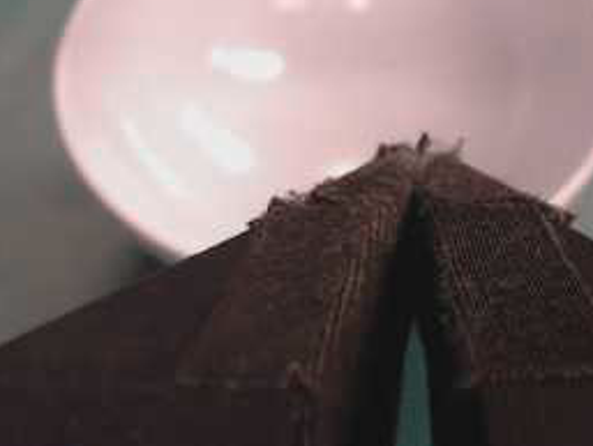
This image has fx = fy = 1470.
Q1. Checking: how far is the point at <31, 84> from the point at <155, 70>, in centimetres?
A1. 6.2

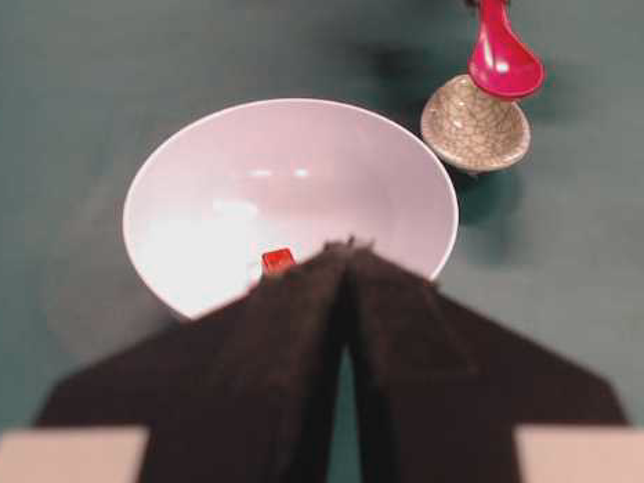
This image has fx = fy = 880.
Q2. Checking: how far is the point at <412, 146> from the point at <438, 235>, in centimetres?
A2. 5.4

